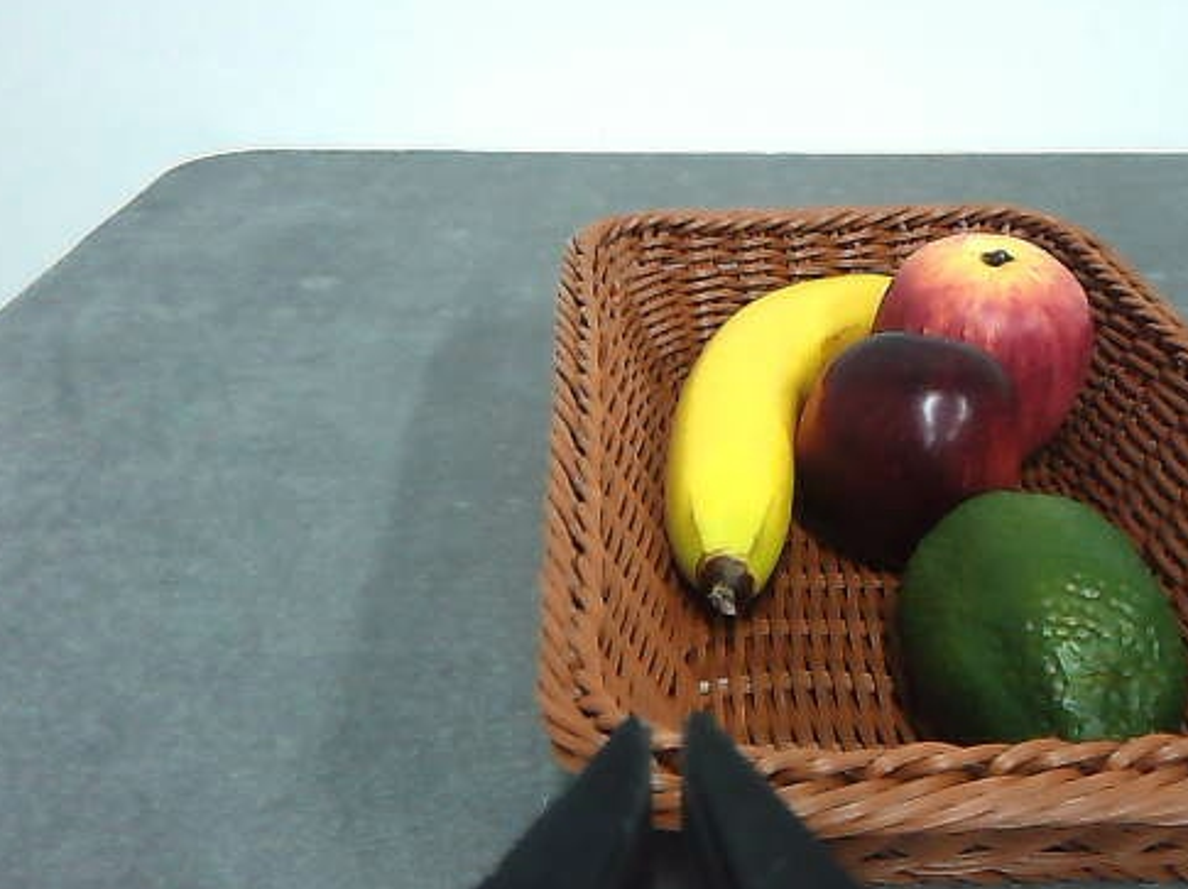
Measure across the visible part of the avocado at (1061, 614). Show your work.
Real size ≈ 6.1 cm
Edge pixels: (894, 619), (1174, 612)
Size in the image = √((1174 − 894)² + (619 − 612)²) = 280 px
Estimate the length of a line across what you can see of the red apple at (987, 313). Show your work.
Real size ≈ 6.6 cm
Edge pixels: (922, 250), (1073, 396)
Size in the image = √((1073 − 922)² + (396 − 250)²) = 210 px
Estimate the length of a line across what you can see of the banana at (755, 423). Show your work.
Real size ≈ 3.8 cm
Edge pixels: (682, 394), (795, 440)
Size in the image = √((795 − 682)² + (440 − 394)²) = 122 px
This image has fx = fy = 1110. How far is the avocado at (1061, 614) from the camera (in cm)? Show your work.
Distance from the camera = focal length × real size / size in the image = 1110 × 6.1 / 280 = 24.2 cm
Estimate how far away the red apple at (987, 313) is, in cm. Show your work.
Distance from the camera = focal length × real size / size in the image = 1110 × 6.6 / 210 = 34.9 cm
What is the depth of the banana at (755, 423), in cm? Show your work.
Distance from the camera = focal length × real size / size in the image = 1110 × 3.8 / 122 = 34.6 cm
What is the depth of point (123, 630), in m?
0.319
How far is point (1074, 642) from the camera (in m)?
0.228
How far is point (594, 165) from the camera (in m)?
0.703
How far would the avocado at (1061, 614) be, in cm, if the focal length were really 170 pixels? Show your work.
Distance from the camera = focal length × real size / size in the image = 170 × 6.1 / 280 = 3.7 cm
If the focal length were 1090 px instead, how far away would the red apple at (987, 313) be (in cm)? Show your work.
Distance from the camera = focal length × real size / size in the image = 1090 × 6.6 / 210 = 34.3 cm
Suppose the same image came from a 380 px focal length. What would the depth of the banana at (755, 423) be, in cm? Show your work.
Distance from the camera = focal length × real size / size in the image = 380 × 3.8 / 122 = 11.8 cm
